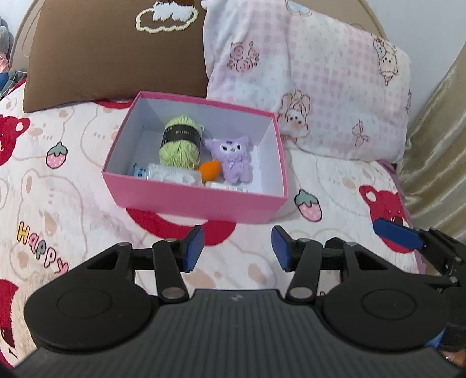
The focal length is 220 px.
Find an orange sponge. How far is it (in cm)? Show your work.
Position in the image: (209, 169)
Endpoints: (208, 161), (212, 181)
Span in pixels = √((212 - 208)² + (181 - 161)²) = 20 px
Real span ≈ 3.8 cm
Depth = focal length · real span / span in pixels = 220 · 3.8 / 20 = 41.8 cm
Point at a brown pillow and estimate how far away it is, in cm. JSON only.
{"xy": [93, 49], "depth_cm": 38.8}
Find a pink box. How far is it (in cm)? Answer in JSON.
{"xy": [136, 143], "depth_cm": 43.4}
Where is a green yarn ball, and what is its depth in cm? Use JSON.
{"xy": [180, 154], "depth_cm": 38.4}
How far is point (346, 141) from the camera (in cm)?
53.4
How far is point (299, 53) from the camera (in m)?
0.435
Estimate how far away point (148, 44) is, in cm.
41.7
